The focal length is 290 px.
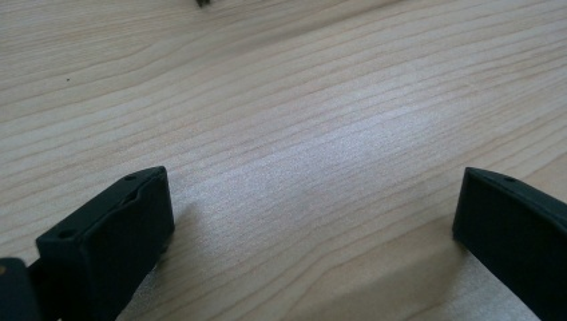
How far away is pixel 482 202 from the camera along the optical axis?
7.4 cm

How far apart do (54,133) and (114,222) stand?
7.8 cm

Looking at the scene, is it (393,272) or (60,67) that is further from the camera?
(60,67)

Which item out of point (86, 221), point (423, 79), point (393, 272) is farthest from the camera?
point (423, 79)

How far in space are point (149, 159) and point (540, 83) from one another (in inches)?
6.55

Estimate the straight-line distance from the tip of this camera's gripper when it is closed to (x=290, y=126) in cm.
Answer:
2.2

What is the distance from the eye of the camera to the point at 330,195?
102mm

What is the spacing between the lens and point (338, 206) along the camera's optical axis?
100 mm

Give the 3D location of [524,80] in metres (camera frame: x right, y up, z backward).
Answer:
(0.106, 0.035, -0.126)

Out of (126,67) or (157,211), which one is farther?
(126,67)

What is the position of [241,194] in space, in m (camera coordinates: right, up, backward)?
(-0.015, -0.012, -0.102)

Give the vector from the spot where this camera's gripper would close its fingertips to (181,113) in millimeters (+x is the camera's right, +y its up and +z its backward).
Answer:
(-51, 27, -4)

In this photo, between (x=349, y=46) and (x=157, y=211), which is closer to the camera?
(x=157, y=211)

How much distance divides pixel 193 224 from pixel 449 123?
0.105 m

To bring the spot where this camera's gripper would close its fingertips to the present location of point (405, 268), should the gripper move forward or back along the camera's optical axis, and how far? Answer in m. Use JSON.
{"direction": "back", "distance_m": 0.022}

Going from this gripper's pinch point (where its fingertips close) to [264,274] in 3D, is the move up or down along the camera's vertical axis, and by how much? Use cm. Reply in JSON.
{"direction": "down", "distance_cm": 2.8}

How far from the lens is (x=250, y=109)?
0.387 ft

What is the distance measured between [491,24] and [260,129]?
4.99 inches

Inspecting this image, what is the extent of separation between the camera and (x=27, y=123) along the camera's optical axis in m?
0.114

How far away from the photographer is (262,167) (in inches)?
4.20

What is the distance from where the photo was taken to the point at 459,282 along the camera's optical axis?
90 mm

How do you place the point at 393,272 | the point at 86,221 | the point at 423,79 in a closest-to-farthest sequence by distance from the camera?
the point at 86,221 < the point at 393,272 < the point at 423,79

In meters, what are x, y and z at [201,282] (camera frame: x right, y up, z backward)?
(-0.025, -0.038, -0.089)

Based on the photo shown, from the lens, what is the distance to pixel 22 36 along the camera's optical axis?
0.136 metres

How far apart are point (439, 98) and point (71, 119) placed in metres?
0.151

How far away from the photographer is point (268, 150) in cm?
11.0

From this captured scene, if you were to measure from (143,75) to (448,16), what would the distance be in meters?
0.149
